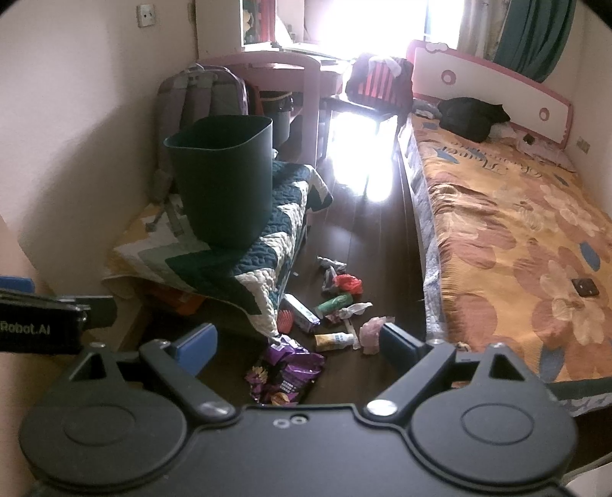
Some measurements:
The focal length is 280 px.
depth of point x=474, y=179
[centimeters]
102.0 cm.
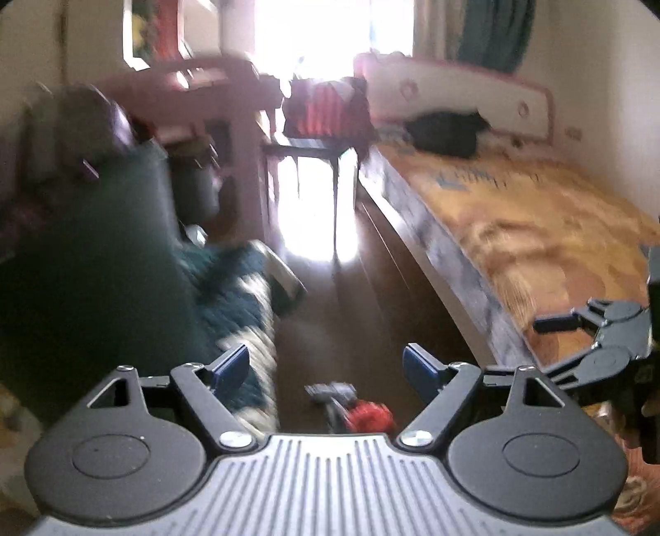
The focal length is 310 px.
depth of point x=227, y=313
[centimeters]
45.3 cm.
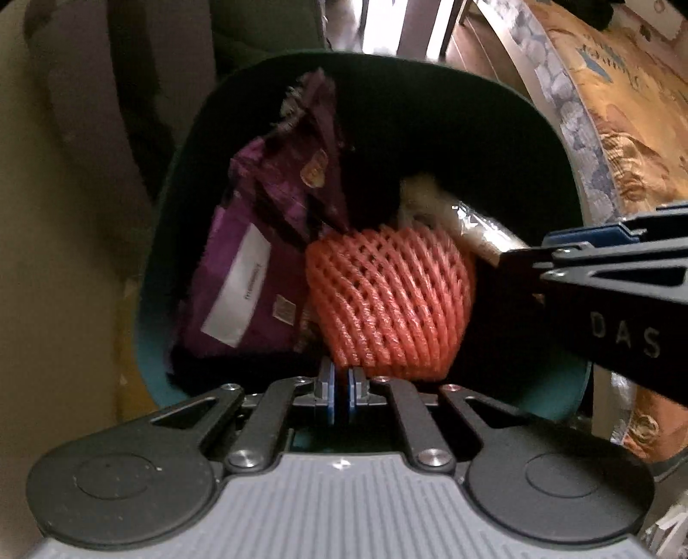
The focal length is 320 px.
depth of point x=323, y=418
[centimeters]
9.5 cm.
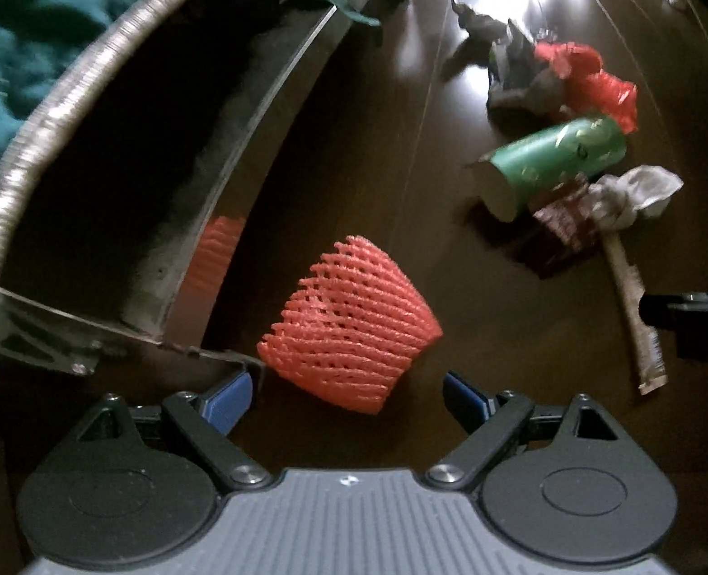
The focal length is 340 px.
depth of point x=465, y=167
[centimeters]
21.7 cm.
